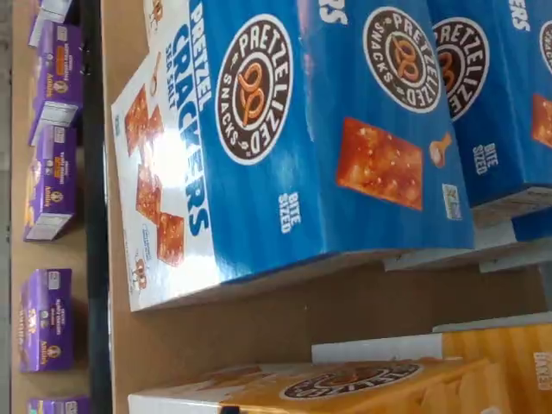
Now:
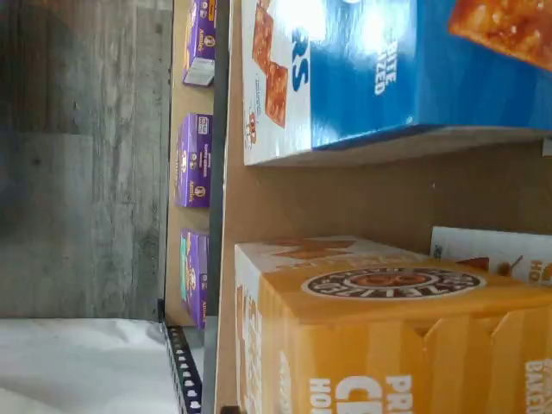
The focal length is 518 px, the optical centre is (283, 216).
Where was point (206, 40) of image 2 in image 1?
[53, 196]
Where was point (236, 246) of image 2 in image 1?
[132, 396]
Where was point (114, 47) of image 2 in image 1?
out of view
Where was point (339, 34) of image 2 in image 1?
[239, 188]
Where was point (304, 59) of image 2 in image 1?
[202, 209]
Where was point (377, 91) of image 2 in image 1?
[284, 230]
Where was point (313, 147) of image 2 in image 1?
[221, 282]
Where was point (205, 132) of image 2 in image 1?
[57, 287]
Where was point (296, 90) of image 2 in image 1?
[195, 235]
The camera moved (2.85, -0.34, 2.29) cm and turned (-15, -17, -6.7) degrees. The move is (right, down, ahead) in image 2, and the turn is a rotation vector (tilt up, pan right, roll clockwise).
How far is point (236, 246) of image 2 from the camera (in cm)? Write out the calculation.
Same point in image 1: (132, 396)
Lens distortion: small
Corrected for the turn = (132, 396) rotated by (15, 17, 6.7) degrees = (283, 240)
Disparity in x = 283 - 236 = 47 px
Pixels from centre = 283 - 283 = 0 px
Depth = (focal length * move right - pixels from centre * move ahead) / disparity = (518 * 2.85 - 0 * 2.29) / 47 = (1476.3 - 0) / 47 = 1476.3 / 47 = 31.4 cm
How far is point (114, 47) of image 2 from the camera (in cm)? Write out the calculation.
Same point in image 1: out of view, so can't triangulate
Estimated depth ~ 98.7 cm
